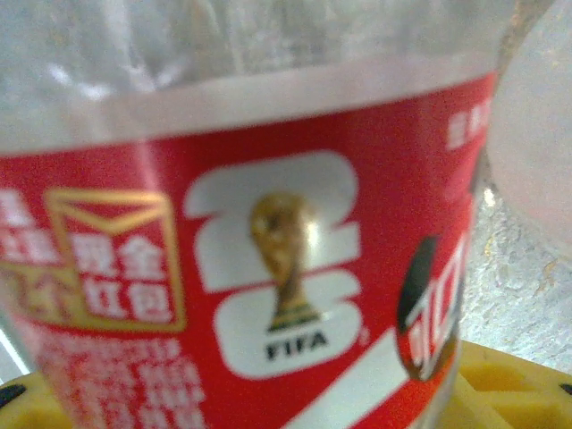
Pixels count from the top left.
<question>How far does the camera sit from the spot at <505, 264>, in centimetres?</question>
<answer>10</answer>
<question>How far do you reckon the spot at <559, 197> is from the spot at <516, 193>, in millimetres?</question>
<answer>11</answer>
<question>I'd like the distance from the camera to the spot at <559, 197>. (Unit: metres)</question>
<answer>0.09</answer>
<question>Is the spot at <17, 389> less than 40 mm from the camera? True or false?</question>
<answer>false</answer>
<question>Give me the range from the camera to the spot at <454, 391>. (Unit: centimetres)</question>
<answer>6</answer>
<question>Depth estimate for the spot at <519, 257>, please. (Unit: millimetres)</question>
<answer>95</answer>
